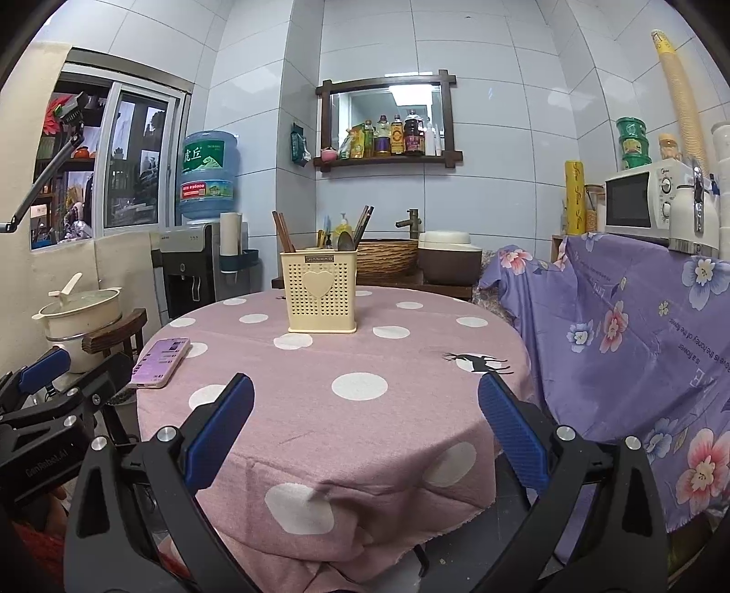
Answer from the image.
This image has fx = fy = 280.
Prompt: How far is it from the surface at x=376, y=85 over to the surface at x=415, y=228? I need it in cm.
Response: Around 84.6 cm

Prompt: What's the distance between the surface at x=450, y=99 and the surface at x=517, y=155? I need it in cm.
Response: Around 45.3 cm

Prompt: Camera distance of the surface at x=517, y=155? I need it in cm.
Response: Around 116.0 cm

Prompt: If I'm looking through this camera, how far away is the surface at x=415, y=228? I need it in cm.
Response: Around 131.2 cm

